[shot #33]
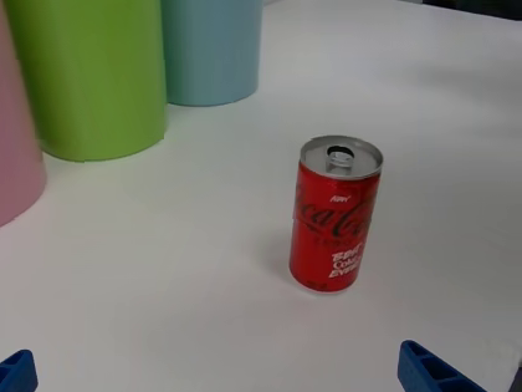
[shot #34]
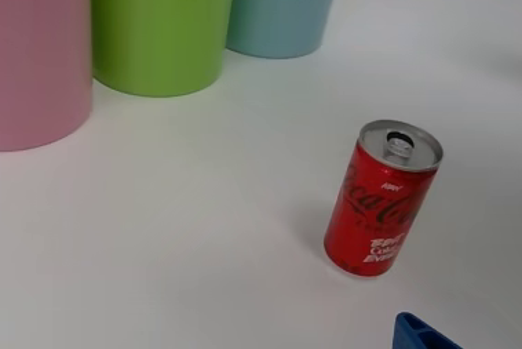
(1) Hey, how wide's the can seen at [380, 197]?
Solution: Around 51 mm
